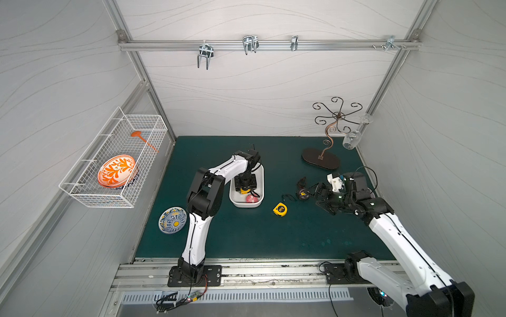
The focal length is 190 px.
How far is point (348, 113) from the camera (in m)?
0.894
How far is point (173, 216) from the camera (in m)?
0.884
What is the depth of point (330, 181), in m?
0.755
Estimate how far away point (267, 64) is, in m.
0.916
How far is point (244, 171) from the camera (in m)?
0.746
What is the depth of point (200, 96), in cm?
104.0
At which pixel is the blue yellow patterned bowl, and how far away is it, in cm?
(174, 218), 88.4 cm
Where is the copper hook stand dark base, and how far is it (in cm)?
(325, 157), 111.0 cm
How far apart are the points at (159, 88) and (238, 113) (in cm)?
42.5
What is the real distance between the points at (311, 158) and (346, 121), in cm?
30.7
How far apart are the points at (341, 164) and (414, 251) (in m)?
0.676
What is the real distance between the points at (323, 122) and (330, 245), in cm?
52.9
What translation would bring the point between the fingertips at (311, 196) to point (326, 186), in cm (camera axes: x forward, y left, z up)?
-8.2, -3.4, 5.7
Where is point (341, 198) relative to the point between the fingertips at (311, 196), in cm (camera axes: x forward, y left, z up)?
-12.7, -7.0, 2.3
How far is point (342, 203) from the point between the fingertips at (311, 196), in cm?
15.0
